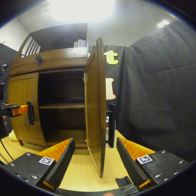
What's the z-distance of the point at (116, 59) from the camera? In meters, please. Approx. 1.189 meters.
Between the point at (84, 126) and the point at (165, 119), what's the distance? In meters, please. Approx. 0.735 meters.
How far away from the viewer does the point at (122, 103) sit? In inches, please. Approx. 43.9 inches.
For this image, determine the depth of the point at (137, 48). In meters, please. Approx. 0.901 meters.
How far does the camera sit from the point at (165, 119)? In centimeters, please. Approx. 52.6 centimeters.
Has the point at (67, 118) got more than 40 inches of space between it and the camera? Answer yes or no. No.
